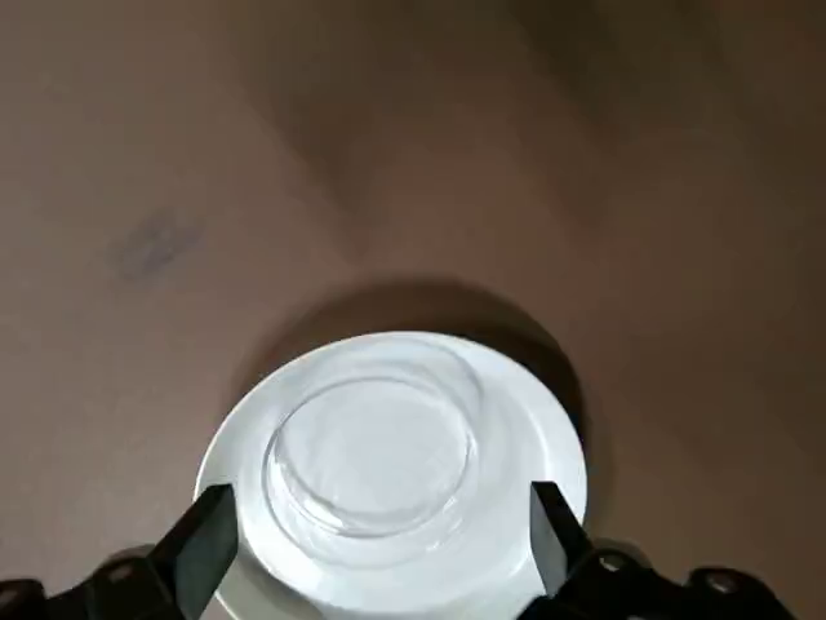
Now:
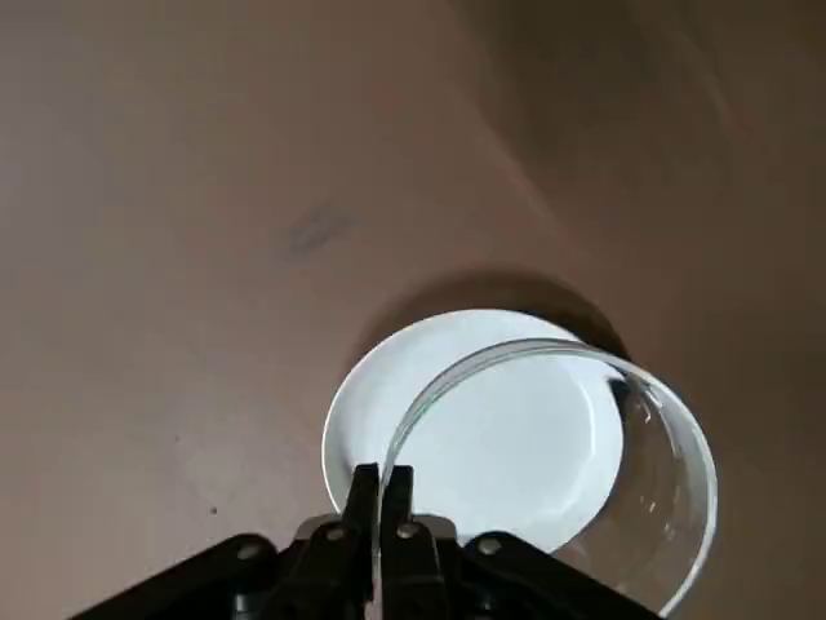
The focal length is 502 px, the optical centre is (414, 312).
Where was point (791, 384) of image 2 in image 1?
[764, 389]
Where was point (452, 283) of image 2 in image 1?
[349, 300]
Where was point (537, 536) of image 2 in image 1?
[485, 600]
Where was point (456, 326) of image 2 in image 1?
[357, 355]
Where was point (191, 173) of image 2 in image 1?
out of view
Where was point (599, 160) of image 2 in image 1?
[521, 133]
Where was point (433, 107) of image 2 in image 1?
[299, 72]
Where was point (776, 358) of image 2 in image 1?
[745, 361]
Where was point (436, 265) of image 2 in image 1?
[326, 279]
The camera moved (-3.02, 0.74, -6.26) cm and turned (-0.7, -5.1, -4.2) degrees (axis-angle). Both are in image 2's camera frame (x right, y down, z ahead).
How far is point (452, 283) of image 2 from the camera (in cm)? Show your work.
In image 1: (349, 300)
Lens distortion: small
With the camera's turn undone = (349, 300) rotated by (0.7, 5.1, 4.2) degrees = (395, 291)
Parallax in x = 395 - 452 = -57 px
Pixels from centre = 395 - 414 = -19 px
Depth = (focal length * move right - pixels from centre * move ahead) / parallax = (502 * (-3.02) - (-19) * (-6.26)) / (-57) = (-1516.04 - 118.94) / (-57) = -1634.98 / (-57) = 28.7 cm
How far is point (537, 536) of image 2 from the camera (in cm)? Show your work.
In image 1: (485, 600)
Lens distortion: small
With the camera's turn undone = (485, 600) rotated by (0.7, 5.1, 4.2) degrees = (509, 602)
Parallax in y = 602 - 536 = 66 px
Pixels from centre = 602 - 312 = 290 px
Depth = (focal length * move down - pixels from centre * move ahead) / parallax = (502 * 0.74 - 290 * (-6.26)) / 66 = (371.48 - (-1815.4)) / 66 = 2186.88 / 66 = 33.1 cm
